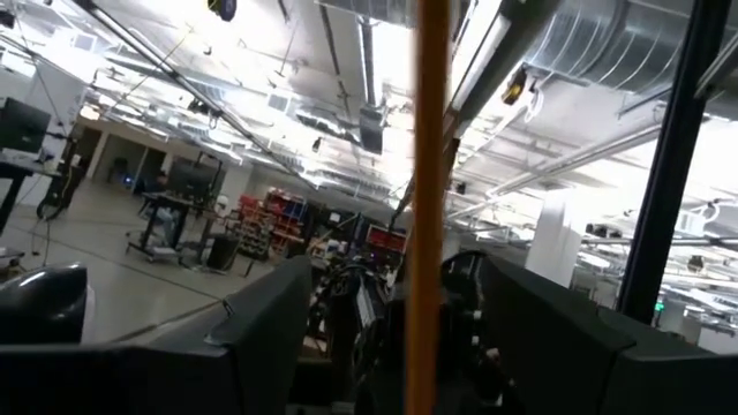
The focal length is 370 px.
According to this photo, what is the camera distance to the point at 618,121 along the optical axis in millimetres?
3558

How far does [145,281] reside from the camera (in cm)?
442.2

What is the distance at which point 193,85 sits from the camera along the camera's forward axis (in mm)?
5148

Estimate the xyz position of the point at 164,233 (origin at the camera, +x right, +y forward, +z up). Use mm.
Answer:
(-3095, 5549, -339)

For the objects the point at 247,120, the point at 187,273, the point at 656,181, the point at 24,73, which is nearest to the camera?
the point at 656,181

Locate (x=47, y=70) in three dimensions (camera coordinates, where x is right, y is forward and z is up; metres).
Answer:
(-3.692, 4.217, 1.597)

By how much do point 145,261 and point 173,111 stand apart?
2189 mm

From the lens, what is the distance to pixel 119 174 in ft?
17.709

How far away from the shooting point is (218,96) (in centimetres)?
535.2

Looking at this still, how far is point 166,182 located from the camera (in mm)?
5574

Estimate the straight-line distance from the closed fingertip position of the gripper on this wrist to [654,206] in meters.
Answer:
0.583

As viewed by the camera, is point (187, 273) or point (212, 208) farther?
point (212, 208)

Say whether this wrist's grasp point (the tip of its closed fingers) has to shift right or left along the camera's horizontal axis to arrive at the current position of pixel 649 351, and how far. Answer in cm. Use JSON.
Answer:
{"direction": "right", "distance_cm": 3.3}

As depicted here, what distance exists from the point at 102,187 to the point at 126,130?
88.9cm

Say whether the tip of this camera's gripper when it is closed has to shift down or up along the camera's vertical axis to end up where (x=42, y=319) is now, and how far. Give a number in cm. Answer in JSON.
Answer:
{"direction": "down", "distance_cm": 7.5}

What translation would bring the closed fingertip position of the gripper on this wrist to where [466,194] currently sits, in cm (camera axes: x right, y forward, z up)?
(144.9, 562.5, 27.3)

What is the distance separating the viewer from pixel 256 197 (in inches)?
226.16

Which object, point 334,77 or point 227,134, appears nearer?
point 334,77

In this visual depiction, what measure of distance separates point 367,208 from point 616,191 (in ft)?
10.903

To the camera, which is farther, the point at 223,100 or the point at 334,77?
the point at 223,100

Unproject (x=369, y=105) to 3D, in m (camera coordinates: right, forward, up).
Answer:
(-0.022, 4.674, 1.318)

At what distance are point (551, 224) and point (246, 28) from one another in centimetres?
421.1

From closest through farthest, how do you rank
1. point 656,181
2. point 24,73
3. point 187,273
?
1. point 656,181
2. point 24,73
3. point 187,273

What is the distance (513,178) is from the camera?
5.342 meters

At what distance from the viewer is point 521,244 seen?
5.750 metres

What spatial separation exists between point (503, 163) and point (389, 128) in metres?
1.661
